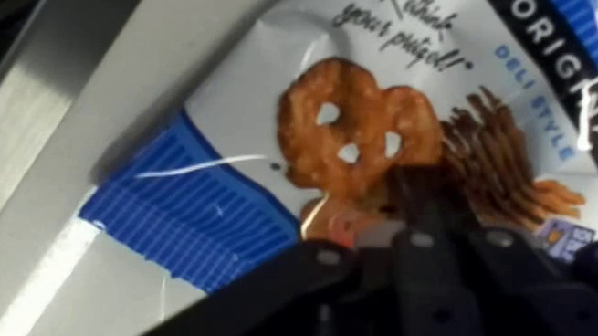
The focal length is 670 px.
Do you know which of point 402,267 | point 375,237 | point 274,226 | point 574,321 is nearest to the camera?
point 574,321

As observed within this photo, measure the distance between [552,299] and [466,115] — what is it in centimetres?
6.7

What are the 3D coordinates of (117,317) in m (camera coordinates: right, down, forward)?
(-0.051, 0.042, 0.191)

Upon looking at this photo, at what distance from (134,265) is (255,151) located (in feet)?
0.167

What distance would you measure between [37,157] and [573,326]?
0.130 meters

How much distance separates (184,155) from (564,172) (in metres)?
0.092

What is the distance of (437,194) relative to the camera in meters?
0.150

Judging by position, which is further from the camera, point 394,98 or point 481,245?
point 394,98

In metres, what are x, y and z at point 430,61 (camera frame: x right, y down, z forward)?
(0.031, -0.025, 0.156)

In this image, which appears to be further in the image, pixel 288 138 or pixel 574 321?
pixel 288 138

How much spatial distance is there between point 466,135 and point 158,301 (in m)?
0.097

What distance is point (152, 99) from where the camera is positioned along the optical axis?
0.168 metres

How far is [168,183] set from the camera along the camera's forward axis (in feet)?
0.548

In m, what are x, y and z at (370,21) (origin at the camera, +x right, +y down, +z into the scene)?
(0.017, -0.034, 0.154)

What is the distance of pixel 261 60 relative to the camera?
0.522ft

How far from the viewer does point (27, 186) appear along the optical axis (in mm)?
171

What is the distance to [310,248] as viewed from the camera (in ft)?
0.396

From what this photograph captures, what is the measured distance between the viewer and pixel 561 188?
0.161 m

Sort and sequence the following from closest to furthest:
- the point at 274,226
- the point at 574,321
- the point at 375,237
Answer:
the point at 574,321 < the point at 375,237 < the point at 274,226

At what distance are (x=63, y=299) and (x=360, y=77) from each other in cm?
10.2

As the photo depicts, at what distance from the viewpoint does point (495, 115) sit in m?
0.159

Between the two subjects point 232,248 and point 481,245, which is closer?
point 481,245

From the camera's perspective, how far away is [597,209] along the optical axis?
163 mm
